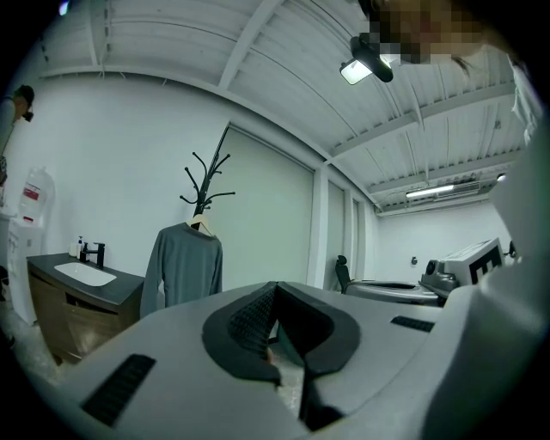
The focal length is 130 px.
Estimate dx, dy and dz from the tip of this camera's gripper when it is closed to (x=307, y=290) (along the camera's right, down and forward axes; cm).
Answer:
(1.7, 0.3, -1.7)

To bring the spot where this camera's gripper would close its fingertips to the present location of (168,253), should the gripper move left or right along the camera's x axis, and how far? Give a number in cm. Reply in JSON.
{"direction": "left", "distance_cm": 56.2}

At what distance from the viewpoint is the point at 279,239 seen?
1.709m

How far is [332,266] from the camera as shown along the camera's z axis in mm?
2262

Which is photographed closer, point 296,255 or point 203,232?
point 203,232

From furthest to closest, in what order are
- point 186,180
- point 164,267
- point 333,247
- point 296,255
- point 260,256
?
point 333,247, point 296,255, point 260,256, point 186,180, point 164,267

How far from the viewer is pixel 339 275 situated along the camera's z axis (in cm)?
200.5

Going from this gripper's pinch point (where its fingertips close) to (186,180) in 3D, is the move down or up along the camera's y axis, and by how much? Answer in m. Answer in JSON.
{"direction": "up", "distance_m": 0.413}

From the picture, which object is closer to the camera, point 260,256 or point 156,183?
point 156,183

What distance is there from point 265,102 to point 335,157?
1.430 m

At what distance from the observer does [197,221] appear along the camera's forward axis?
28.23 inches

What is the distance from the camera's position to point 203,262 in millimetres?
695

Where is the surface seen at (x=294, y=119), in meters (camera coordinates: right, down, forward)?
(0.283, -1.475, 1.612)

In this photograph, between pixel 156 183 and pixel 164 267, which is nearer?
pixel 164 267

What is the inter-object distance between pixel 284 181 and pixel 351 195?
180.6 centimetres

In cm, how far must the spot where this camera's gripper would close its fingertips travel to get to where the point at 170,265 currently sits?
73.3

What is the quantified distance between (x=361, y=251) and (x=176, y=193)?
3.775 m

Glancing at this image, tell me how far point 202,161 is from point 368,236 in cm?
387.0

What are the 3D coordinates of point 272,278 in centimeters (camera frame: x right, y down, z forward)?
(-2.8, 76.9, 158.0)

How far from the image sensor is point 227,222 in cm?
135.5

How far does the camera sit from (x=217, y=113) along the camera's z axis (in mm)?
1224

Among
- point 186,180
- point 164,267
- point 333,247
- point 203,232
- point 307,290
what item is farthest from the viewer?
point 333,247

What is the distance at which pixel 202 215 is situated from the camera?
73.9 centimetres

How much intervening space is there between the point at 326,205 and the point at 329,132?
1.210 meters

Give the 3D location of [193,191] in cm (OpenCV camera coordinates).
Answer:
(-73.7, -25.6, 105.1)

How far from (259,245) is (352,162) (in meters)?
2.433

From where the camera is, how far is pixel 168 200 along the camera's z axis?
92.0 centimetres
